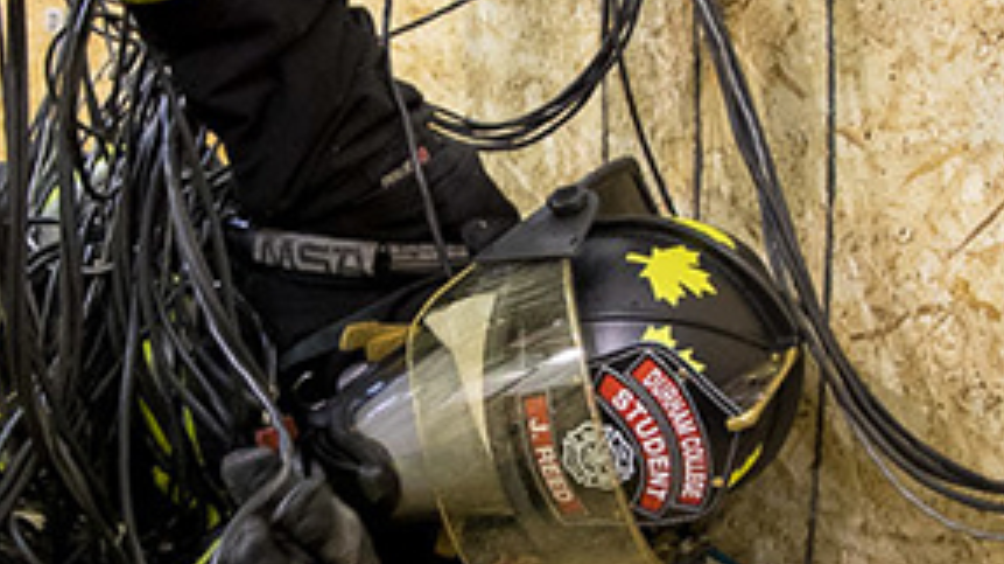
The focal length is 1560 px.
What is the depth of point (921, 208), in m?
1.185
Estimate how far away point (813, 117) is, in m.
1.280
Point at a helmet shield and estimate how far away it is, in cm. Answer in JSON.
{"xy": [519, 439], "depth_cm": 115.5}
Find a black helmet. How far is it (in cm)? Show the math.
Position in the image: (582, 394)
Endpoints: (407, 516), (760, 267)
Apparent size = sqrt((760 - 407)**2 + (516 - 267)**2) = 432 px
Physical size ~ 32.7 cm
Depth = focal length * physical size / apparent size = 1560 * 32.7 / 432 = 118.1 cm
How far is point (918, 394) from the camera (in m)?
1.215
